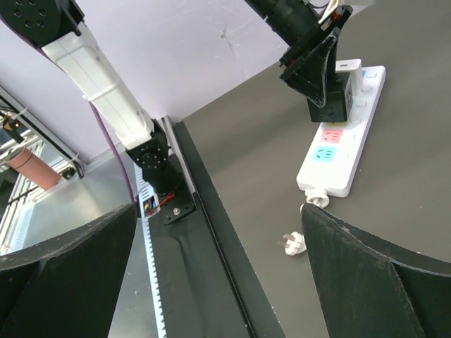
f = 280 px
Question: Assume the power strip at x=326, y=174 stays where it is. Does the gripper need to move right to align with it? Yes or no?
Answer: yes

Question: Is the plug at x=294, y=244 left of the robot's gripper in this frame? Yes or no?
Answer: no

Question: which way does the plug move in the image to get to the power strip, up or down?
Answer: up

